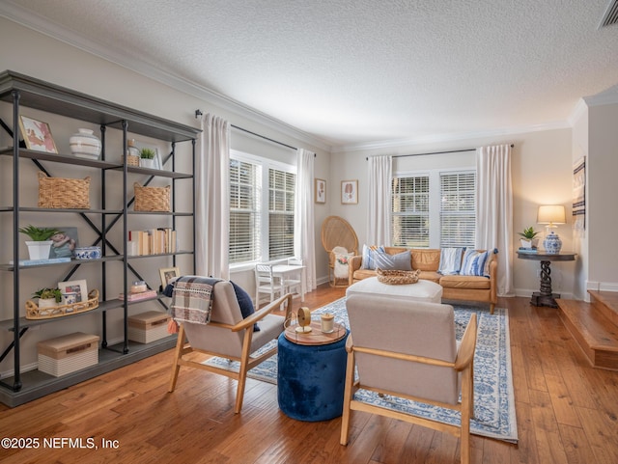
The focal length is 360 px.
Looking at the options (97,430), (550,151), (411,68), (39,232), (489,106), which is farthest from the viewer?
(550,151)

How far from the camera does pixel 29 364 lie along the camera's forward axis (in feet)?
9.04

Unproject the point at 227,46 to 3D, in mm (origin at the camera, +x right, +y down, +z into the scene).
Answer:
(-711, -1616, 3168)

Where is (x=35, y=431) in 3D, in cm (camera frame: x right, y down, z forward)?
(-157, 114, 208)

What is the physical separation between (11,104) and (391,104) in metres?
3.91

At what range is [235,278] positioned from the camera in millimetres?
4902

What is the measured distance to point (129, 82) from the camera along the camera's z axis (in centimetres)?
346

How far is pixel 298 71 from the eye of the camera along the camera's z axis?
3676 millimetres

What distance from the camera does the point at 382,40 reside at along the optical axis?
9.96 ft

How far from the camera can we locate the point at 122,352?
310 cm

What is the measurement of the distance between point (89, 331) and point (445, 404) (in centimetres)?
293

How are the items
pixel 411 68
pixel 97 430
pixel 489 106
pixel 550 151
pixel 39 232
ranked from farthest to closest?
pixel 550 151
pixel 489 106
pixel 411 68
pixel 39 232
pixel 97 430

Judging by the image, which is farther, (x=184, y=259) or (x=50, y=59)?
(x=184, y=259)

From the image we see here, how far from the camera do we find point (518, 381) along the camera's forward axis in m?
2.73

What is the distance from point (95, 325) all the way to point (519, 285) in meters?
5.93

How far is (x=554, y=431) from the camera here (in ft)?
6.77

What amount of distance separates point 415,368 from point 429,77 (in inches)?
124

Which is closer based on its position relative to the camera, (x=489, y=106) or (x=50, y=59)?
(x=50, y=59)

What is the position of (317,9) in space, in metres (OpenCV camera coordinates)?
(0.06, -1.60, 2.60)

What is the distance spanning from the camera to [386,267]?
18.3 ft

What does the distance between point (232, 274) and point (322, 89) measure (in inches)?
102

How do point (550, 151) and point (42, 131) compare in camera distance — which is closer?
point (42, 131)

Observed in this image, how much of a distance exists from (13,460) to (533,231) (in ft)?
20.9
